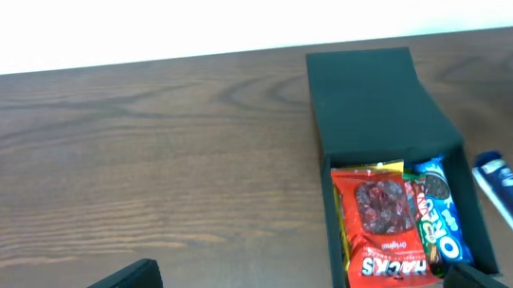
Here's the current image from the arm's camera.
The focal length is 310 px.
For it to be horizontally centred in the picture, the Oreo packet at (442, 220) would have to travel to the left.
Side of the box at (383, 123) the gripper is on (as seen in the image): left
Vertical direction in the photo, the Oreo packet to the box at (383, 123): up.
